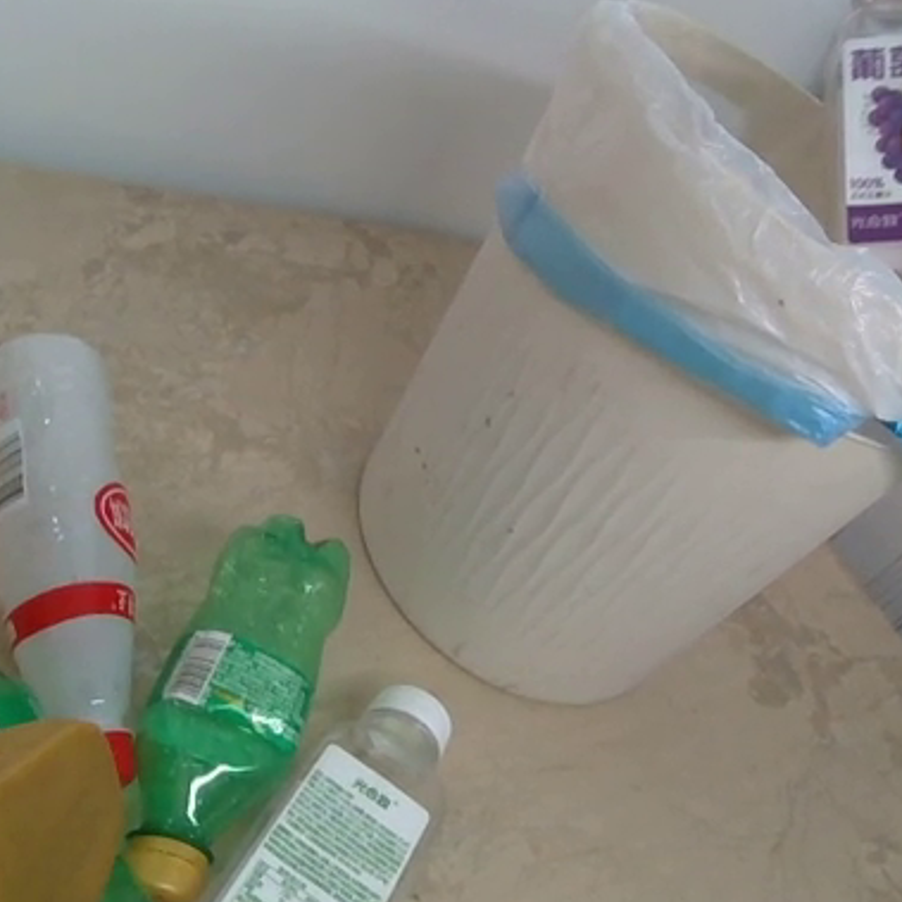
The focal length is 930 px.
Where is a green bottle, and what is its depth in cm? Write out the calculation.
Position in the image: (220, 734)
Edge pixels: (161, 679), (297, 747)
Size in pixels = √((297 - 161)² + (747 - 679)²) = 152 px
Physical size ≈ 6.0 cm
Depth = focal length · physical size / size in pixels = 930 · 6.0 / 152 = 36.7 cm
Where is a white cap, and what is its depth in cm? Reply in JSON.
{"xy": [415, 703], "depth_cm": 41.9}
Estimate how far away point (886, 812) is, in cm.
60.8
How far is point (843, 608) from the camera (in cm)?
75.4
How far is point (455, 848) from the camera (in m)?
0.43
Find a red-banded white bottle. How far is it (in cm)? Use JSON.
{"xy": [60, 512], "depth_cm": 37.9}
